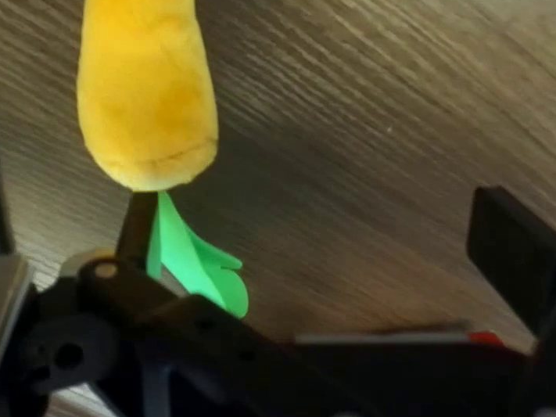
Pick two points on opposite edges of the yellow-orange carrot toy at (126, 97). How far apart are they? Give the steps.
Actual size ~ 3.9 cm
Edges: (76, 105), (213, 84)
Size in pixels = sqrt((213 - 76)**2 + (105 - 84)**2) = 139 px
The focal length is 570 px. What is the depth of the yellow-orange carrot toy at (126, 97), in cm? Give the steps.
Distance from the camera = focal length * actual size / size in pixels = 570 * 3.9 / 139 = 16.0 cm
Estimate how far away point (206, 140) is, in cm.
16.4
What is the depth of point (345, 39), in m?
0.189
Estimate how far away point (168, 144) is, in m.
0.158
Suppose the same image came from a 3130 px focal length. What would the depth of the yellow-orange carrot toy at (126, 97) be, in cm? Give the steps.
Distance from the camera = focal length * actual size / size in pixels = 3130 * 3.9 / 139 = 87.8 cm
